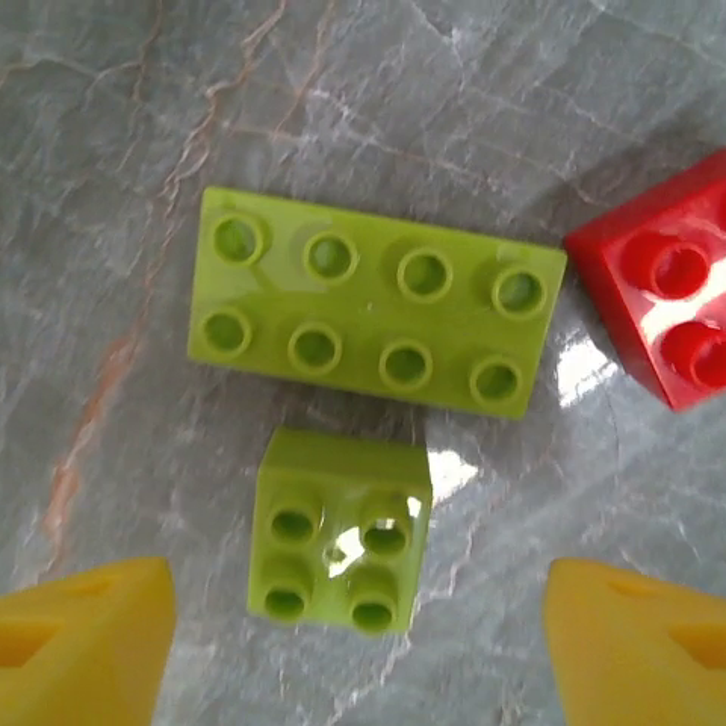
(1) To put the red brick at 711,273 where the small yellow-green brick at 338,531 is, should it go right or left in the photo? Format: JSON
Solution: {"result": "left"}
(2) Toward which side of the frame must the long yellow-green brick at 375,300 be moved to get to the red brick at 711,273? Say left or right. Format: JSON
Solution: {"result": "right"}
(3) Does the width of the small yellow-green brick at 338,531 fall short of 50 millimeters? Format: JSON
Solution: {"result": true}
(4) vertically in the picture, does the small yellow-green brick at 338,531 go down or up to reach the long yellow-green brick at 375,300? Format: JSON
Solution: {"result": "up"}
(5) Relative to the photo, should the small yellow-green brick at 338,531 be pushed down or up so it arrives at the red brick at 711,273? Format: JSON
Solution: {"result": "up"}
